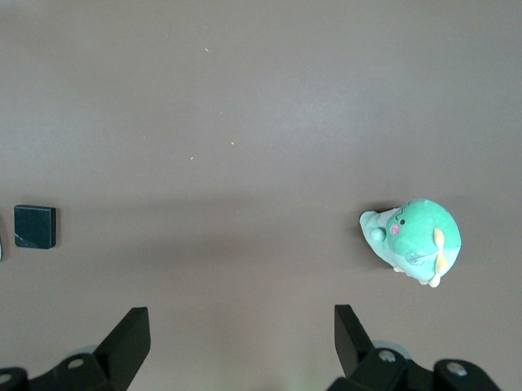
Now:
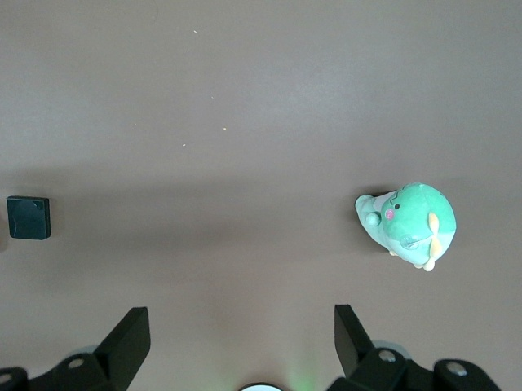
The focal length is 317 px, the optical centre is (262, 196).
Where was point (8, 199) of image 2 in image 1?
[16, 207]
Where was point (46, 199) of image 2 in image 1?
[53, 209]
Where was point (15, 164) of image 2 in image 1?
[25, 174]
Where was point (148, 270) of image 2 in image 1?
[151, 282]
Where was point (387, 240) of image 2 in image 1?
[392, 256]
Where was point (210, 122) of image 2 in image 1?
[218, 136]
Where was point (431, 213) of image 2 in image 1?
[437, 229]
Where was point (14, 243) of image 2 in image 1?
[17, 252]
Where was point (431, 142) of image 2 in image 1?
[435, 159]
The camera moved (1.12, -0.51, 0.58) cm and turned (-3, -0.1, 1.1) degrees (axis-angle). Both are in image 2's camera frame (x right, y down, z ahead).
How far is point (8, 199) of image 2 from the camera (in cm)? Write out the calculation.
Match in image 1: (16, 207)
Lens distortion: small
Corrected for the turn = (16, 207) rotated by (3, 0.1, -1.1) degrees = (17, 195)
Parallax in x = 17 - 8 = 9 px, too small to triangulate
Depth by eye ≈ 60.1 cm
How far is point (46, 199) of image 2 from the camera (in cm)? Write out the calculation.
Match in image 1: (53, 209)
Lens distortion: small
Corrected for the turn = (53, 209) rotated by (3, 0.1, -1.1) degrees = (54, 196)
Parallax in x = 54 - 46 = 8 px, too small to triangulate
Depth by eye ≈ 61.4 cm
